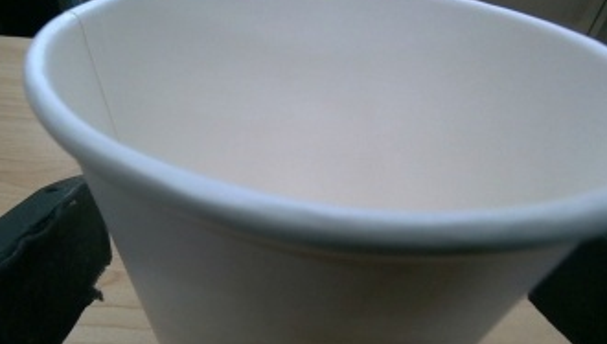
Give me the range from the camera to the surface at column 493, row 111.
7.7 cm
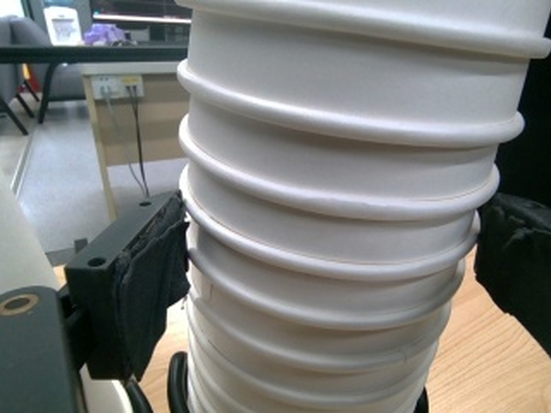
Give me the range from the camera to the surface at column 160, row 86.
146.8 cm
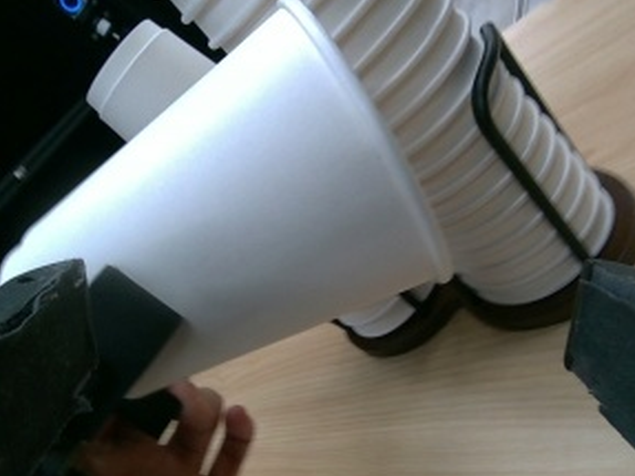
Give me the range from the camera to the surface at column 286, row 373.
41.9 cm
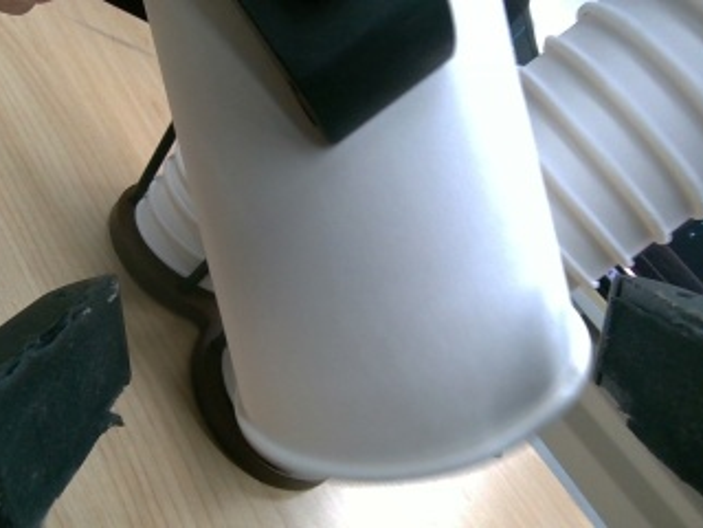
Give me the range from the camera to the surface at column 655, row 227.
16.3 cm
